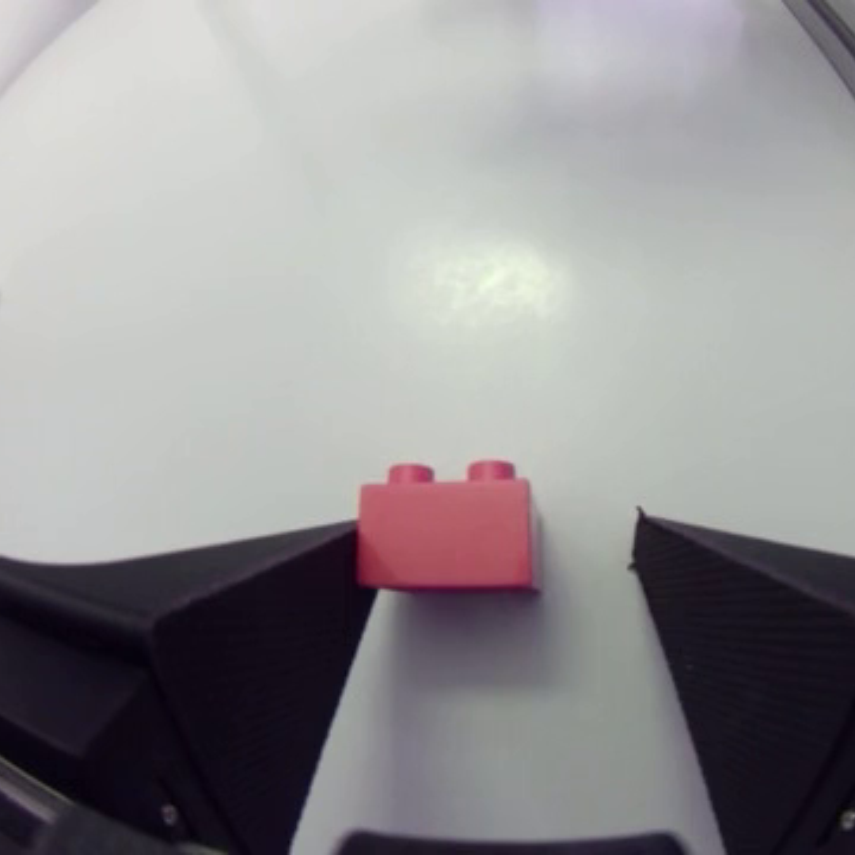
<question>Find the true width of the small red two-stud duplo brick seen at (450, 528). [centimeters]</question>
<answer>2.0 centimeters.</answer>
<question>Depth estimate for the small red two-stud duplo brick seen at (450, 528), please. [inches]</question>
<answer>3.7 inches.</answer>
